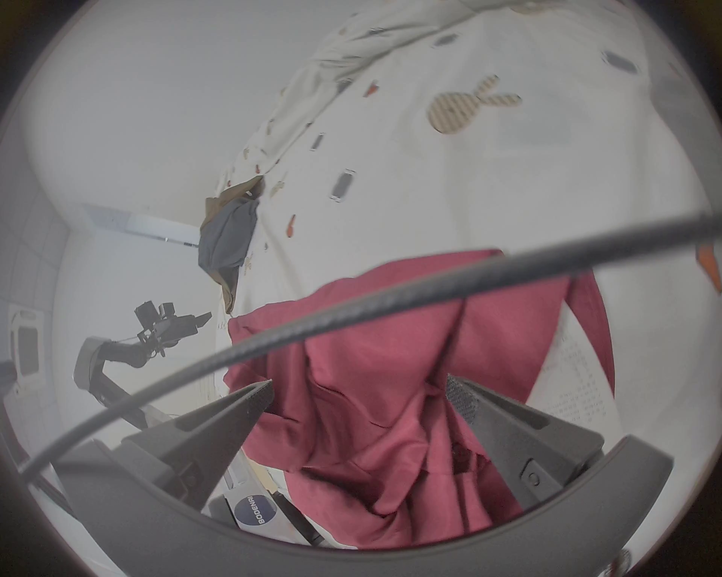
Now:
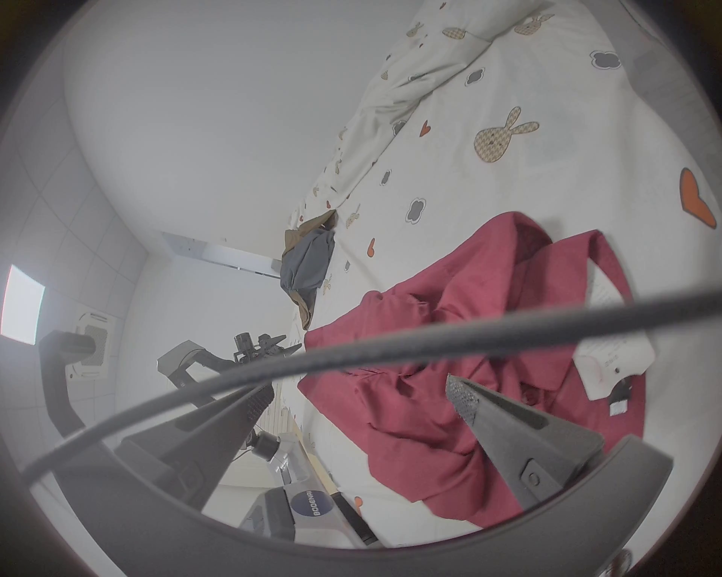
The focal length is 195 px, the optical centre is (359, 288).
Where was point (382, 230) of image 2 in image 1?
[305, 205]
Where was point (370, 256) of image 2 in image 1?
[289, 236]
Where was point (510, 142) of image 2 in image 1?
[477, 113]
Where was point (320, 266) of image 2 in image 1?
[241, 241]
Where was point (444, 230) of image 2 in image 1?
[373, 214]
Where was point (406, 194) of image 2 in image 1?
[335, 163]
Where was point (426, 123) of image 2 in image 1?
[375, 82]
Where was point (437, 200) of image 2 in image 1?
[370, 174]
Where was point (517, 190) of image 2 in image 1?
[480, 173]
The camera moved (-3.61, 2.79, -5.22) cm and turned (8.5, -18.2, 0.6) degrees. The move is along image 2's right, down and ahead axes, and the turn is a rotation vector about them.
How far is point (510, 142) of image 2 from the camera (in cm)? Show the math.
Same point in image 1: (477, 113)
Lens distortion: too large to triangulate
Estimated depth ≈ 14.6 cm
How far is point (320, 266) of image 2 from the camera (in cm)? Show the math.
Same point in image 1: (241, 241)
Lens distortion: too large to triangulate
Estimated depth ≈ 71.1 cm
